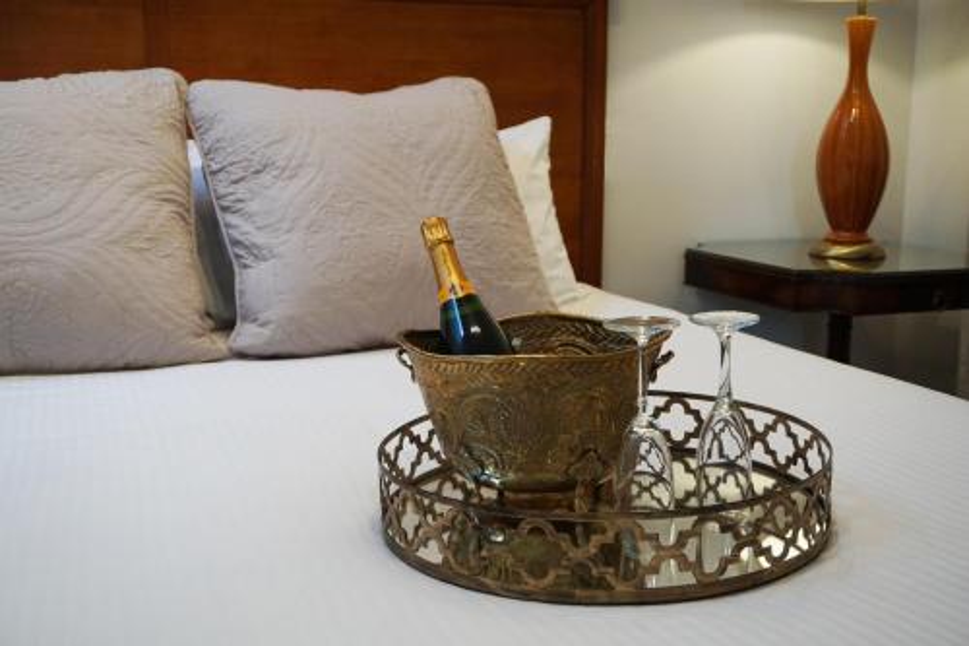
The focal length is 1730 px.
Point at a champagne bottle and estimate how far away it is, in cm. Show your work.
Location: (460, 299)
Edge pixels: (427, 220), (483, 354)
Size in the image = sqrt((483 - 427)**2 + (354 - 220)**2) = 145 px
Real size ~ 13.9 cm
Depth = focal length * real size / size in the image = 1730 * 13.9 / 145 = 165.8 cm
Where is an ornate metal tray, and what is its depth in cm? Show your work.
Location: (603, 532)
Edge pixels: (386, 528), (828, 513)
Size in the image = sqrt((828 - 386)**2 + (528 - 513)**2) = 442 px
Real size ~ 38.7 cm
Depth = focal length * real size / size in the image = 1730 * 38.7 / 442 = 151.5 cm
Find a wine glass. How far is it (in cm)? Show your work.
Location: (644, 452)
Edge pixels: (642, 317), (648, 586)
Size in the image = sqrt((648 - 642)**2 + (586 - 317)**2) = 269 px
Real size ~ 24.7 cm
Depth = focal length * real size / size in the image = 1730 * 24.7 / 269 = 158.9 cm
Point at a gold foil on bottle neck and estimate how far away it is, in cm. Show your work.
Location: (444, 260)
Edge pixels: (431, 218), (458, 297)
Size in the image = sqrt((458 - 431)**2 + (297 - 218)**2) = 83 px
Real size ~ 8.1 cm
Depth = focal length * real size / size in the image = 1730 * 8.1 / 83 = 168.8 cm
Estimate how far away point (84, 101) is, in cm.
246.3
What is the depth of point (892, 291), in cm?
313.0
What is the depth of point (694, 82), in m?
3.566
